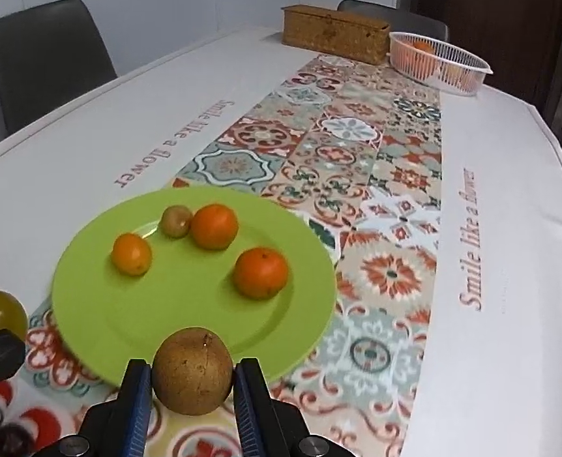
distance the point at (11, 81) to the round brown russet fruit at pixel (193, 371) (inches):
41.2
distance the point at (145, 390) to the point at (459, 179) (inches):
20.1
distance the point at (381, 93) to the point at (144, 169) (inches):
19.5
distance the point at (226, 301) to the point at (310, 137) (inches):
12.2
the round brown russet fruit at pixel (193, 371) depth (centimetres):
10.8
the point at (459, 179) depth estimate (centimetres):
50.9
